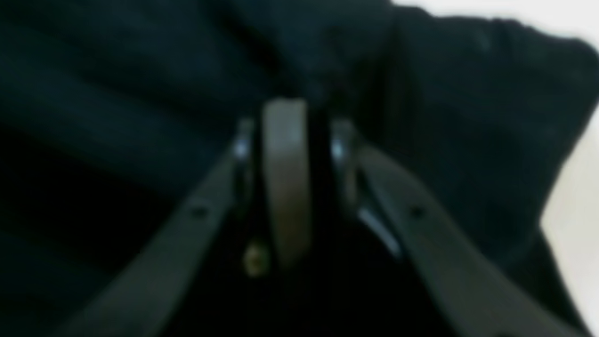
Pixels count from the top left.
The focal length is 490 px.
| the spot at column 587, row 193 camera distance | 179 millimeters. |
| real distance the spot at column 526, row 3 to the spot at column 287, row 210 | 155 millimeters. |
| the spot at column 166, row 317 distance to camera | 62 millimeters. |
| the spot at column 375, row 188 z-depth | 88 millimeters. |
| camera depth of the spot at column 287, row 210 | 101 millimeters. |
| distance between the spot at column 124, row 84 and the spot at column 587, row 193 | 168 millimeters. |
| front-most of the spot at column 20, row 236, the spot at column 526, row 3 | The spot at column 20, row 236. |
